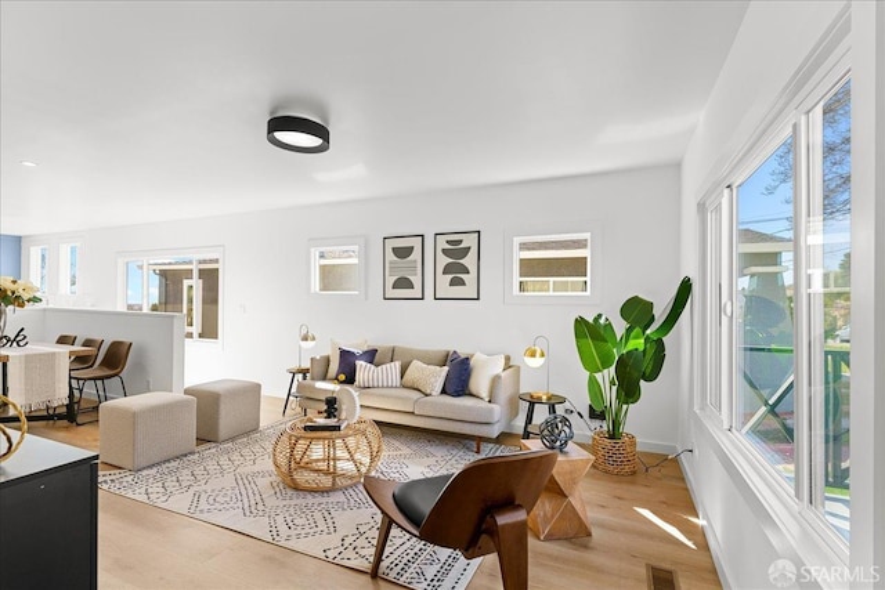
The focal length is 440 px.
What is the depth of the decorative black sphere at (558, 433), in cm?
259.8
